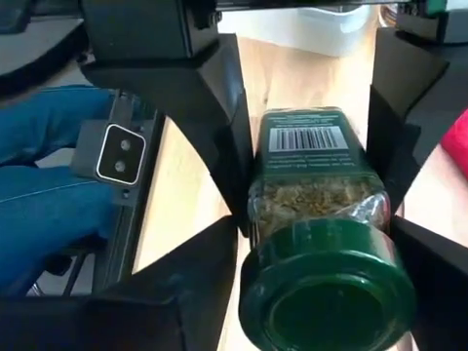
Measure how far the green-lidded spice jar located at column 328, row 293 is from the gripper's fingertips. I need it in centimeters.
Something like 3.7 cm.
